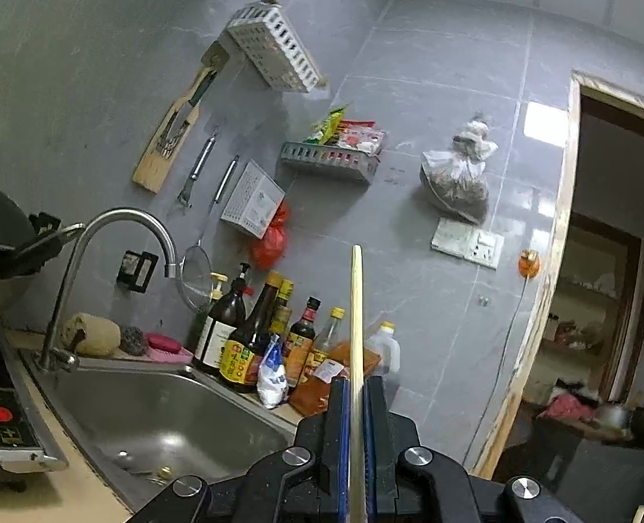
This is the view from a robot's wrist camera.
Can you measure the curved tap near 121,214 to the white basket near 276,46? 0.485 metres.
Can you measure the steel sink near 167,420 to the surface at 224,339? 0.217 metres.
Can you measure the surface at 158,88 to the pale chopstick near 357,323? 0.654 metres.
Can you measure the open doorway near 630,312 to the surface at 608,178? 0.802 metres.
